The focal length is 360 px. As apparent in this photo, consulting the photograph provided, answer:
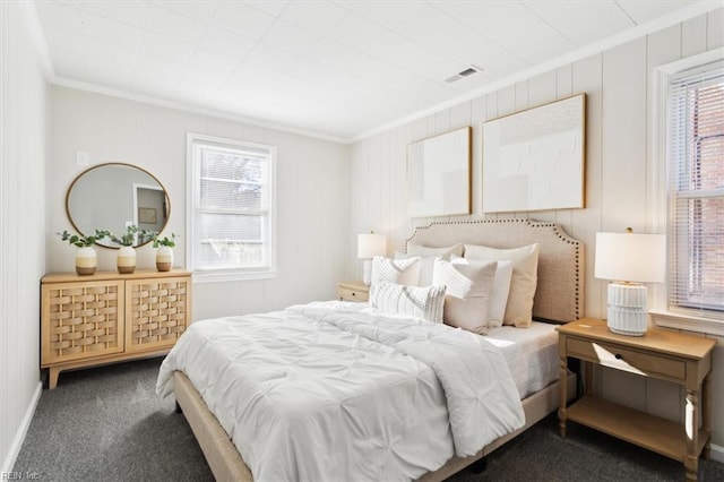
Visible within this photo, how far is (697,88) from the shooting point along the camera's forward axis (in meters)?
2.12

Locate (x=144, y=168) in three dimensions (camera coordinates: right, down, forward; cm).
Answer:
(-214, -72, 356)

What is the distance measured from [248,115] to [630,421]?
422 centimetres

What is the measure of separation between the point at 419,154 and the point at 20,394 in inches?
142

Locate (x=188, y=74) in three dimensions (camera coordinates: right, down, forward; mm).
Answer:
(-1453, -1396, 3031)

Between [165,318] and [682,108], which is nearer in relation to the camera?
[682,108]

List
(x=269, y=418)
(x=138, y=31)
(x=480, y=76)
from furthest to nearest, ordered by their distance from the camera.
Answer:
(x=480, y=76) → (x=138, y=31) → (x=269, y=418)

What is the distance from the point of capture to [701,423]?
2051 mm

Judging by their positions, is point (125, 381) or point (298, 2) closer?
point (298, 2)

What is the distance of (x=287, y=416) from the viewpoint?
126 cm

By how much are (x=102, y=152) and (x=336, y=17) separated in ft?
8.42

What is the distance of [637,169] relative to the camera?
91.5 inches

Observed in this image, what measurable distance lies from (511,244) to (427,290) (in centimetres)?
97

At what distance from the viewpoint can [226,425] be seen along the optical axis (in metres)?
1.57

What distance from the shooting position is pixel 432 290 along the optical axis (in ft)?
7.95

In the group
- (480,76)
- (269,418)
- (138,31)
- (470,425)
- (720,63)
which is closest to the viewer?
(269,418)

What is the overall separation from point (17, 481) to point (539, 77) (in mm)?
4074

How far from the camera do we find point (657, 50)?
2.24m

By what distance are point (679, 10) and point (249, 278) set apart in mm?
4158

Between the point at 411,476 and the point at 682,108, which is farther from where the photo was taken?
the point at 682,108

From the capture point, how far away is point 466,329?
7.75ft

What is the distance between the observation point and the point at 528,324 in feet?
8.35

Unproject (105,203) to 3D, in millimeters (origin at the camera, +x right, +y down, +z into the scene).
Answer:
(-2379, -352, 3363)
